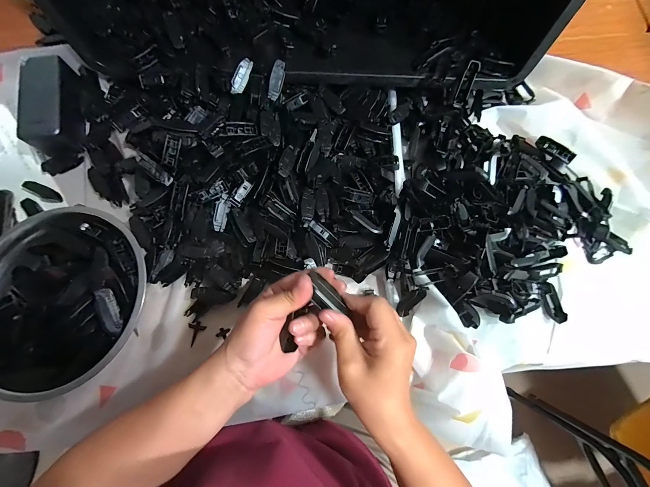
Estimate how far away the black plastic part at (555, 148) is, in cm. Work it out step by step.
Edge pixels: (537, 139), (572, 161)
Physical size ≈ 6.1 cm
Apparent size = √((572 - 537)² + (161 - 139)²) = 41 px
Focal length ≈ 280 px
Depth = focal length · physical size / apparent size = 280 · 6.1 / 41 = 41.7 cm
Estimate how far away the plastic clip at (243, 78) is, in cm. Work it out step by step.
Edge pixels: (248, 58), (232, 94)
Physical size ≈ 5.2 cm
Apparent size = √((248 - 232)² + (94 - 58)²) = 39 px
Depth = focal length · physical size / apparent size = 280 · 5.2 / 39 = 37.3 cm
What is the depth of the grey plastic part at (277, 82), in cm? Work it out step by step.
Edge pixels: (281, 60), (271, 100)
Physical size ≈ 5.7 cm
Apparent size = √((281 - 271)² + (100 - 60)²) = 41 px
Depth = focal length · physical size / apparent size = 280 · 5.7 / 41 = 38.9 cm
